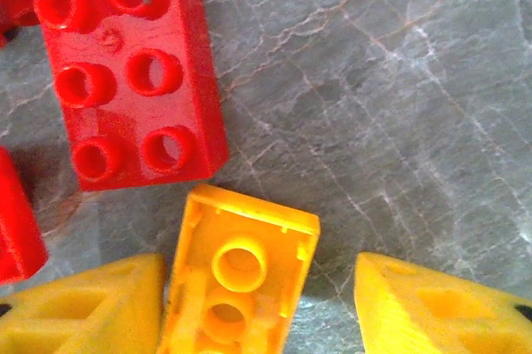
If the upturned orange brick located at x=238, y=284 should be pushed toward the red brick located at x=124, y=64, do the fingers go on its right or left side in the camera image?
Right.

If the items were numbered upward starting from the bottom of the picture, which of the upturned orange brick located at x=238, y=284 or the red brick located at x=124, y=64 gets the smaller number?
The upturned orange brick.

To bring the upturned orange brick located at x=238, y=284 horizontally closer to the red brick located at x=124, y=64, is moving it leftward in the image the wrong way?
No.

